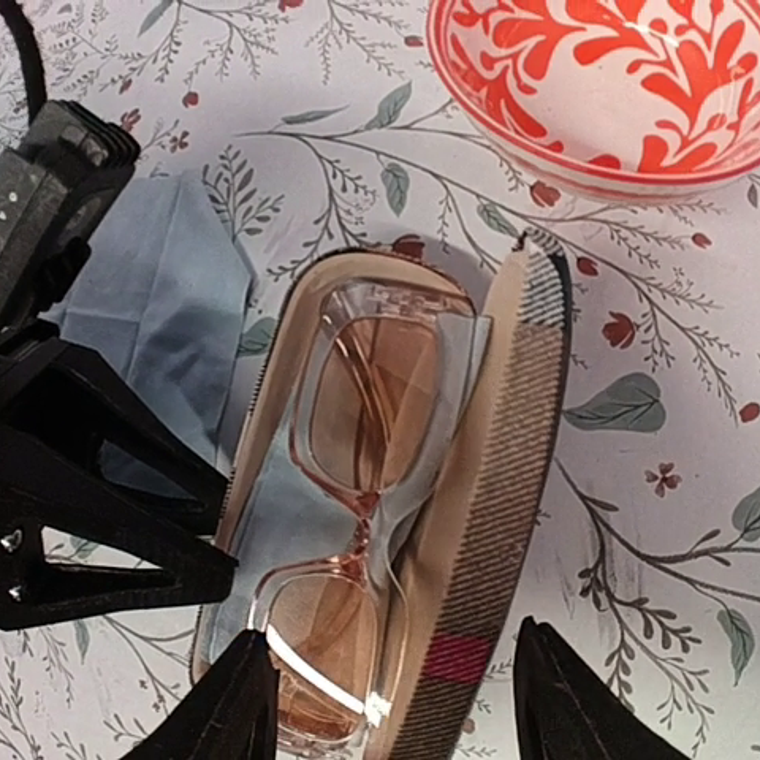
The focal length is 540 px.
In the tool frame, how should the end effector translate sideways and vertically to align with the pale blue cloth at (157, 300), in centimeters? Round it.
left 9 centimeters, up 3 centimeters
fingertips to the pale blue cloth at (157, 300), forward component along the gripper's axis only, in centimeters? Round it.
14 centimeters
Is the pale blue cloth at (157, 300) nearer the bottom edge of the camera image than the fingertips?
no
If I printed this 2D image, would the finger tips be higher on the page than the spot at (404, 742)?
yes
